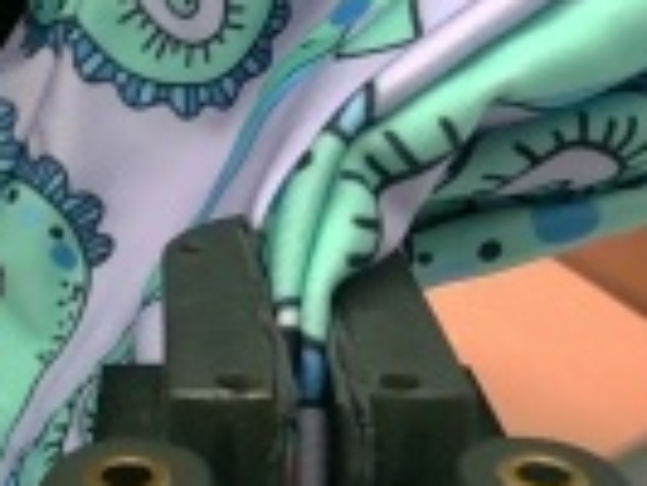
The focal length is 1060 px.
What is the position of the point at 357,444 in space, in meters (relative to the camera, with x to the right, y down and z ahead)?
(0.002, 0.015, 0.079)

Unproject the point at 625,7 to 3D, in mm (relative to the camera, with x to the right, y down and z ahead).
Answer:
(25, -20, 95)

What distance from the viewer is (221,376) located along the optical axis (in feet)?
0.260

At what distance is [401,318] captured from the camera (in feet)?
0.291

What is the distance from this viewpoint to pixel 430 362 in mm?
83

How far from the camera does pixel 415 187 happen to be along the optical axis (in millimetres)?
98

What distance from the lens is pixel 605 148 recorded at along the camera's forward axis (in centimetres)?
10.5

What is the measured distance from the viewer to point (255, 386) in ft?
0.258

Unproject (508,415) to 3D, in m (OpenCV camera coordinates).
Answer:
(0.060, 0.057, 0.364)

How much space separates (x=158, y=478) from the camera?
7.0 cm

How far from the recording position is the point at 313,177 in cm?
9.7

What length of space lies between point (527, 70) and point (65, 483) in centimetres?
5.3

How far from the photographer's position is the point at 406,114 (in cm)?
9.6
